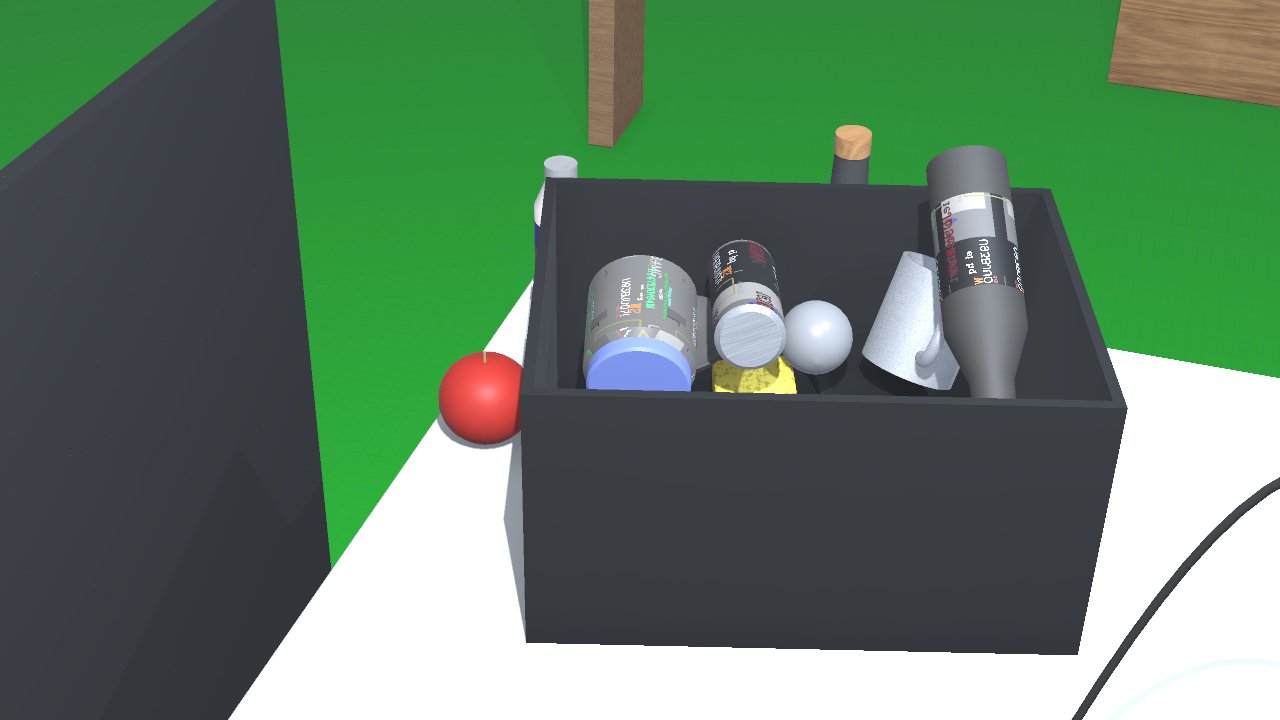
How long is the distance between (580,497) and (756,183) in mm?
334

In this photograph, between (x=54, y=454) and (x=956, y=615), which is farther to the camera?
(x=54, y=454)

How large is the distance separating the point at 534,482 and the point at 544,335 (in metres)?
0.135

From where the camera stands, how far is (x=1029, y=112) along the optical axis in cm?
414.2

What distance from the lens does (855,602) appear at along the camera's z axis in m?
1.314

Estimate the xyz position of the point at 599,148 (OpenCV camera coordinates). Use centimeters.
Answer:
(-8.7, -45.3, 396.2)

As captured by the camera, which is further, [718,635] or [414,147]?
[414,147]

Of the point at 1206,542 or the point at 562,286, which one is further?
the point at 562,286

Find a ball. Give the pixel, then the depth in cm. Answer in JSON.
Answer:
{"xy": [817, 337], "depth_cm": 139.4}

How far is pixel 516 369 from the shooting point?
1.515 metres

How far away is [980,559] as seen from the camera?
1.291 metres

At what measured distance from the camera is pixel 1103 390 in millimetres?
1250

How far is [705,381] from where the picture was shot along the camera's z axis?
1564mm

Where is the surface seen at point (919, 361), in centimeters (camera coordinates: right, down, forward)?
(20.9, 0.1, 138.1)

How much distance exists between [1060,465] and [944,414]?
92 mm

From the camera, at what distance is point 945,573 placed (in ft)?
4.259

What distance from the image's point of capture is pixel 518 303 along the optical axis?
1722 millimetres

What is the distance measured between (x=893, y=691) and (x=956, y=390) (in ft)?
1.130

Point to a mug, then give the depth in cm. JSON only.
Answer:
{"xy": [912, 327], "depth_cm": 140.0}
